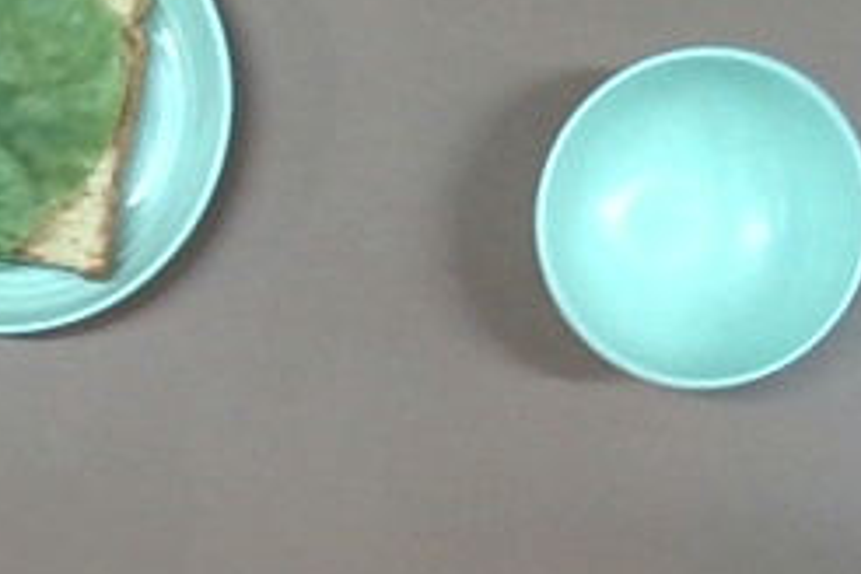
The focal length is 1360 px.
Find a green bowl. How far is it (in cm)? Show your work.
Position in the image: (708, 194)
Edge pixels: (705, 50), (705, 386)
Size in the image = 386 - 50 = 336 px
Physical size ≈ 13.5 cm
Distance from the camera = focal length * physical size / size in the image = 1360 * 13.5 / 336 = 54.6 cm
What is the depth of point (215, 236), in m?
0.600
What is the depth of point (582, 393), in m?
0.603
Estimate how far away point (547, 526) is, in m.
0.609
